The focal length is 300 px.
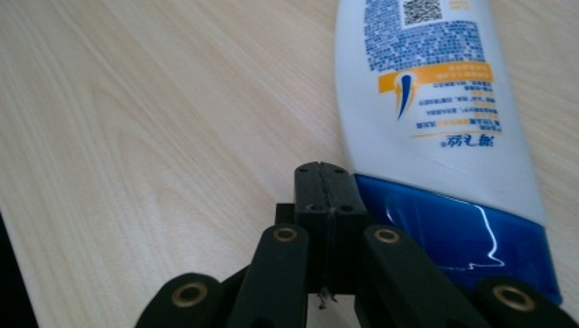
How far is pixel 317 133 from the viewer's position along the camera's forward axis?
5.31 inches

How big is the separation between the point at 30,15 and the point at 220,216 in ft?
0.719

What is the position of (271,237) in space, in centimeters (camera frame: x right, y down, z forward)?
(-0.4, 1.7, 6.9)

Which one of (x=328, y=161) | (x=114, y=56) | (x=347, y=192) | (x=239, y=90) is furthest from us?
(x=114, y=56)

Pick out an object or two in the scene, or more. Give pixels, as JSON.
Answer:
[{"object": "bottle", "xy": [437, 103]}]

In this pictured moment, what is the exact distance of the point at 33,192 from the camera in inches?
5.83

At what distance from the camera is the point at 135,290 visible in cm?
12.0

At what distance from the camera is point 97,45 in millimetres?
186

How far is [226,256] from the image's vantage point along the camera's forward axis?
11.9 cm

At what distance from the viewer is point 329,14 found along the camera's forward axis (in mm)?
163

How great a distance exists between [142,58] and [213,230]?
0.383 ft

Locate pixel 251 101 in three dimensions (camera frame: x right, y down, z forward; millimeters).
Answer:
(-18, -31, 148)

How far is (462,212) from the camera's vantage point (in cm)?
9.2

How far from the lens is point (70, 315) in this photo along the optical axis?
0.394 feet

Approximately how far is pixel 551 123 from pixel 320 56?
0.103 meters

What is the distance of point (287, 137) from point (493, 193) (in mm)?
82

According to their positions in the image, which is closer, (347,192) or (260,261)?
(260,261)

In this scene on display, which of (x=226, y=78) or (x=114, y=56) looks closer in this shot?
(x=226, y=78)
